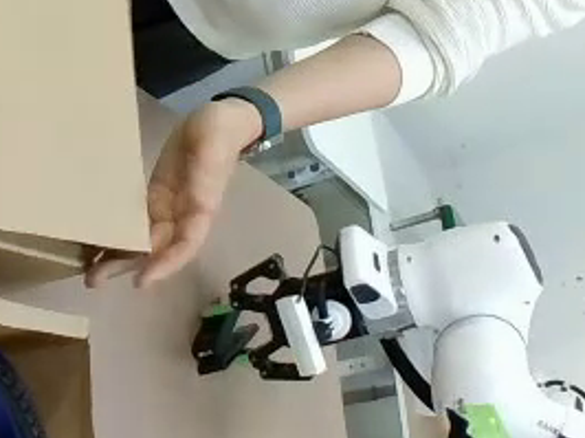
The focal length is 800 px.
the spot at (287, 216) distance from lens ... 120 cm.
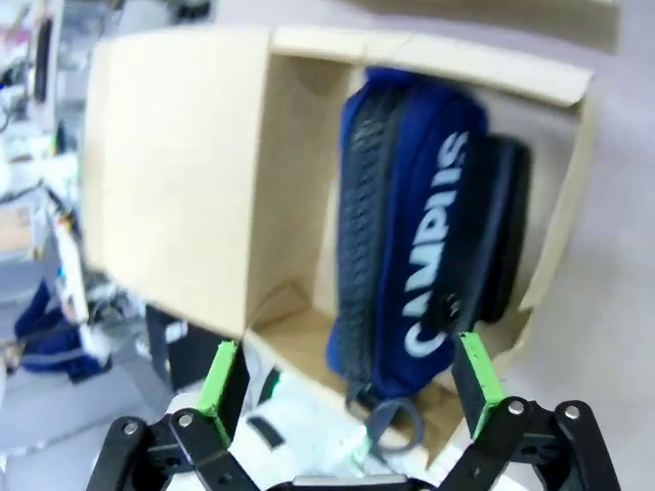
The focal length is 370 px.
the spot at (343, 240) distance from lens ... 20 cm.
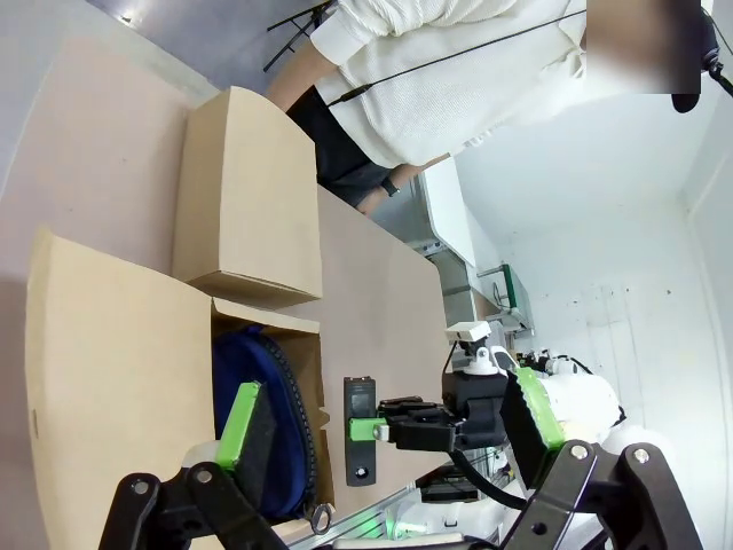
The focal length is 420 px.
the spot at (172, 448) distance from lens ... 28 cm.
